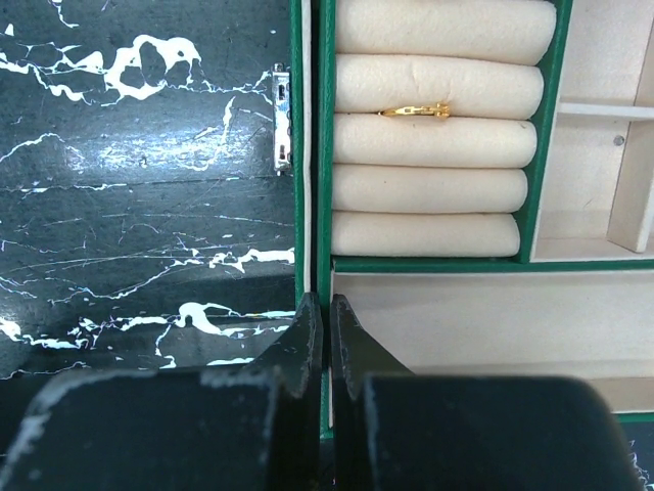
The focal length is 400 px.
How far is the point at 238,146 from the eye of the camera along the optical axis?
0.192 metres

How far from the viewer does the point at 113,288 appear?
21.3 centimetres

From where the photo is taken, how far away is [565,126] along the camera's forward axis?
5.36 inches

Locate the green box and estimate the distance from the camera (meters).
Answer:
(325, 153), 0.114 meters

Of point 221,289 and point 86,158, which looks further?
point 221,289

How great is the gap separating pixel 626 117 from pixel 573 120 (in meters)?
0.015

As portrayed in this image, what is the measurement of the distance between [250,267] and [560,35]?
165mm

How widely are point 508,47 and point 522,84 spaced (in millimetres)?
11

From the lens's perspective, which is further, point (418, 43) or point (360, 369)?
point (418, 43)

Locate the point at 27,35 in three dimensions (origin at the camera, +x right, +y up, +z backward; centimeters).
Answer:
(-12.9, 9.1, -16.8)

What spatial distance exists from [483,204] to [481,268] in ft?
0.069

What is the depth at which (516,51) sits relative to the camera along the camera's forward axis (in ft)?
0.367

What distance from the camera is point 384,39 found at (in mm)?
108

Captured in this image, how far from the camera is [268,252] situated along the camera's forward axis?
8.35 inches

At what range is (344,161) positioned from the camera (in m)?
0.120

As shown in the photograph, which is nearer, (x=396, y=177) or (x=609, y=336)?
(x=396, y=177)

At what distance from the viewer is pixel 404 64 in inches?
4.34

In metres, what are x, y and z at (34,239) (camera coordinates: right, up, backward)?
(-0.150, 0.005, -0.200)
